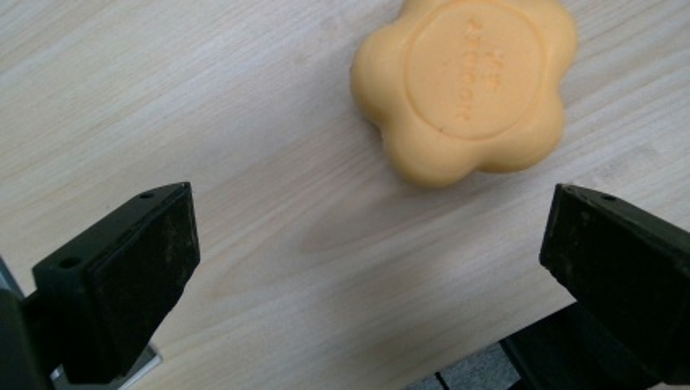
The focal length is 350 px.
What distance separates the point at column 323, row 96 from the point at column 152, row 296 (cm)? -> Around 9.0 cm, point to point.
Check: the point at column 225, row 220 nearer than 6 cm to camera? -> no
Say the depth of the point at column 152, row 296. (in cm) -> Roughly 7.2 cm.
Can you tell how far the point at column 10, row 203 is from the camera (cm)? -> It's 14.2 cm away.
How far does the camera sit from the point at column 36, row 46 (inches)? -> Roughly 5.4 in.
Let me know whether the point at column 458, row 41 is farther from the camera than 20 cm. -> no
